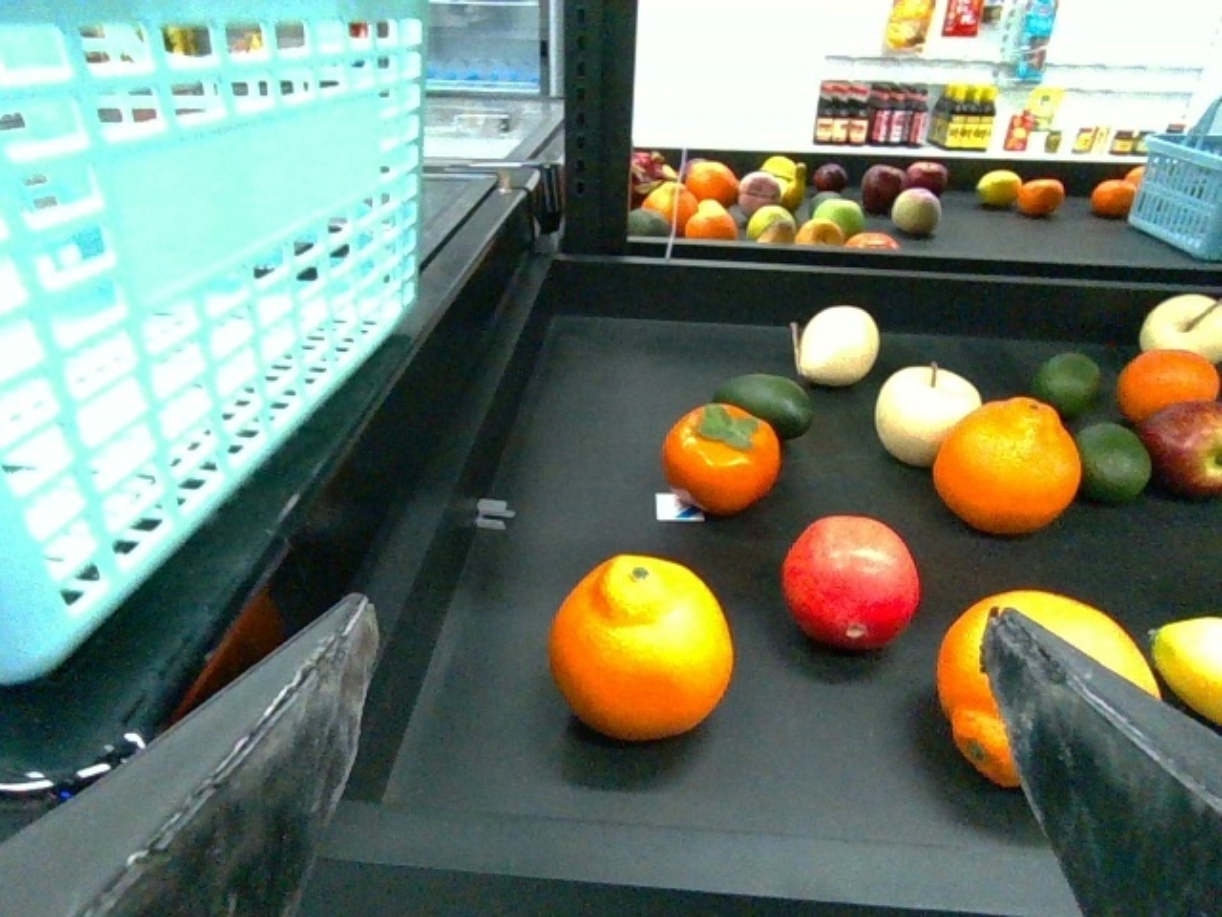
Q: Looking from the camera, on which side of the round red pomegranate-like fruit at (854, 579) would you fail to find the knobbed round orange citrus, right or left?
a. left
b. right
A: b
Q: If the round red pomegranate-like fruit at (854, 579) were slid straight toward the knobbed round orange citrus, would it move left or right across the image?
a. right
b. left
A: b
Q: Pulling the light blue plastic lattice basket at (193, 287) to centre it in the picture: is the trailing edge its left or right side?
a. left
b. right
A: a
